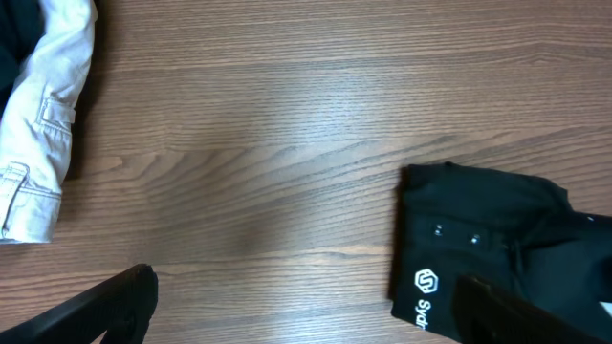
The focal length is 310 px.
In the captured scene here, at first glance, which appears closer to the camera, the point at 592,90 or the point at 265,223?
the point at 265,223

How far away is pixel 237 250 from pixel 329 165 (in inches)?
5.57

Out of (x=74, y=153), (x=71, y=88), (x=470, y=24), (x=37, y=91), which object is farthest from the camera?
(x=470, y=24)

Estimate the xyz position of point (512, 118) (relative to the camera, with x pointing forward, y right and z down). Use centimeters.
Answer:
(36.9, 24.6, -6.6)

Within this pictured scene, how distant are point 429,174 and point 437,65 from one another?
129 millimetres

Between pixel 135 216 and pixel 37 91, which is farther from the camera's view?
pixel 135 216

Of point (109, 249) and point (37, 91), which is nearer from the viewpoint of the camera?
point (37, 91)

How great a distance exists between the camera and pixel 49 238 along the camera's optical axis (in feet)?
0.826

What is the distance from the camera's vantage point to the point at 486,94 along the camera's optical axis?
36.4cm

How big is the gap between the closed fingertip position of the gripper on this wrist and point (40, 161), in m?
0.255

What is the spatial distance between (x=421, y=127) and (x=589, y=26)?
0.792 feet

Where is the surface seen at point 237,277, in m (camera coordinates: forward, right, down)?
(0.352, -0.079, 0.119)

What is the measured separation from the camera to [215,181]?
34.3cm

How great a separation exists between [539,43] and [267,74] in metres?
0.325

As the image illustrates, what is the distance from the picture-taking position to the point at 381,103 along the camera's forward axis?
1.160ft

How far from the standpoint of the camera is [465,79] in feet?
1.184

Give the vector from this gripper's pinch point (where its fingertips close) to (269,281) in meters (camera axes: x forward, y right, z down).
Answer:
(0.261, -0.043, 0.091)

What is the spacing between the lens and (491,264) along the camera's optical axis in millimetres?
325

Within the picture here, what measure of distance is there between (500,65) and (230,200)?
351 millimetres

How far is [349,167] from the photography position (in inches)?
13.99

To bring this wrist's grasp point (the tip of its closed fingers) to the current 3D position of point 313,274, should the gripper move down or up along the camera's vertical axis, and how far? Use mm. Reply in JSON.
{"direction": "down", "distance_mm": 84}

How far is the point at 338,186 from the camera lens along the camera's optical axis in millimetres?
356

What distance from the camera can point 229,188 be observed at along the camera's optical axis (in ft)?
1.130

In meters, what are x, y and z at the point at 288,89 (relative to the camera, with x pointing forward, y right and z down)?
(0.343, -0.021, -0.093)

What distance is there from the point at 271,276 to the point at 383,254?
13.4 cm

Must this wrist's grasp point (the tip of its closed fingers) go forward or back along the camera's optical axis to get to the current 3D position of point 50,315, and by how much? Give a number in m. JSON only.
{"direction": "back", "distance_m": 0.033}

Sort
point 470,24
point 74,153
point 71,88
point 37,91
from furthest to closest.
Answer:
point 470,24, point 74,153, point 71,88, point 37,91
